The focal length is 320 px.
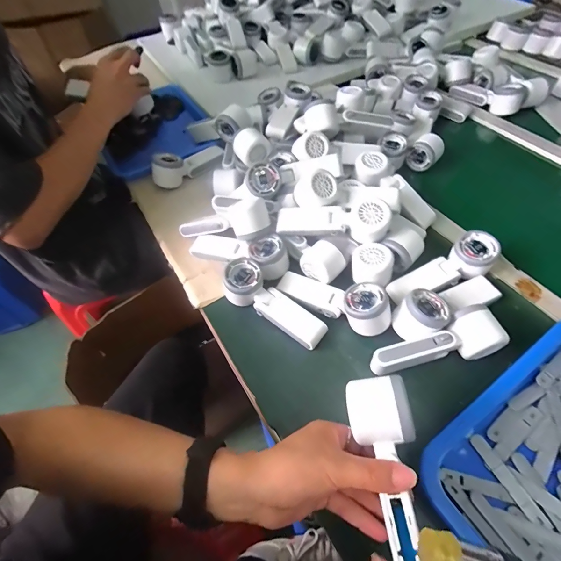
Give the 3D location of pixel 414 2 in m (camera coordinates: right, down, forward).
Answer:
(0.396, -0.819, 0.932)

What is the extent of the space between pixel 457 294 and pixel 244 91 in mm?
803

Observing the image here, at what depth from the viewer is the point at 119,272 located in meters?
0.765

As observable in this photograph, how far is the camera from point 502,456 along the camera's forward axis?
1.140 feet

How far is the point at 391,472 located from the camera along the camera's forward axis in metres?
0.250

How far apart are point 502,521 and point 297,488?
0.229 m

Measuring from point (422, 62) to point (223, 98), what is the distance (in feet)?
1.808

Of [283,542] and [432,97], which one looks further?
[432,97]

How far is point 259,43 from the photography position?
3.127 ft

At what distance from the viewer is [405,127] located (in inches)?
26.66

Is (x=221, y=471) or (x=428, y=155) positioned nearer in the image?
(x=221, y=471)

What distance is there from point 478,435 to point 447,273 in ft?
0.707

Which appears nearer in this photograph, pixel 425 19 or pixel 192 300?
pixel 192 300

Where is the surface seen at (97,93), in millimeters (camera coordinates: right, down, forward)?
(-343, -351, 594)

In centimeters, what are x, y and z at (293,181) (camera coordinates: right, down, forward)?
(2.2, -16.6, 53.0)

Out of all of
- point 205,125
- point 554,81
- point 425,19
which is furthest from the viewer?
point 425,19

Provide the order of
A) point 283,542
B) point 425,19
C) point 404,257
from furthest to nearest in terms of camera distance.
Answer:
1. point 425,19
2. point 283,542
3. point 404,257

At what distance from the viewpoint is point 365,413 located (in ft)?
0.952

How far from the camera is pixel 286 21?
1016 millimetres

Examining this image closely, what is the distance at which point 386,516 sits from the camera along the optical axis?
0.249 m

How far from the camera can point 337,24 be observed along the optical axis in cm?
96.3

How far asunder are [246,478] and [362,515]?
0.112 metres

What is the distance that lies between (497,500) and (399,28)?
119.1 centimetres
